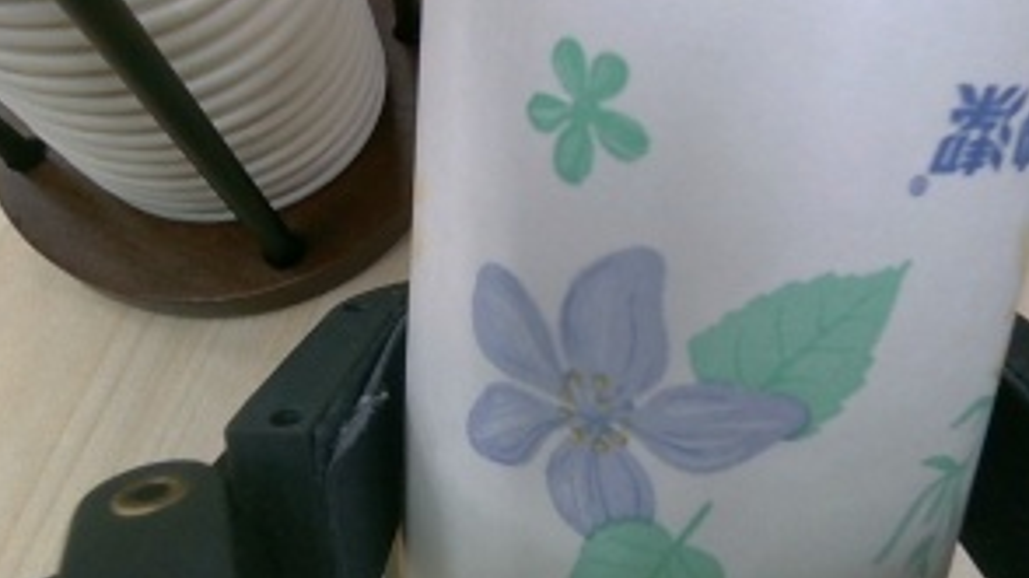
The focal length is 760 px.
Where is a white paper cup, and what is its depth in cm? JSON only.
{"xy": [722, 215], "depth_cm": 4.6}
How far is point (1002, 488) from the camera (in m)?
0.07
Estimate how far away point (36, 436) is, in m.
0.16
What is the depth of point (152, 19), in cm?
11.3
